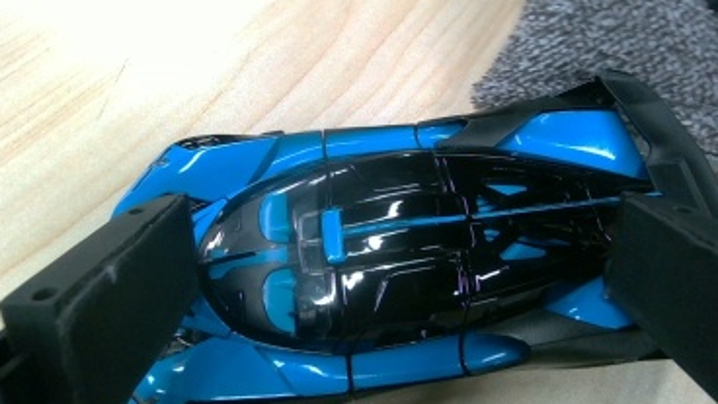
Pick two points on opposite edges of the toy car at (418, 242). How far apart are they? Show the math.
Actual size ~ 6.0 cm
Edges: (402, 126), (438, 377)
Size in the image = sqrt((438 - 402)**2 + (377 - 126)**2) = 254 px
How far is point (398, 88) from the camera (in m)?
0.146
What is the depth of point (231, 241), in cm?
9.9
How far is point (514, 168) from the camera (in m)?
0.101
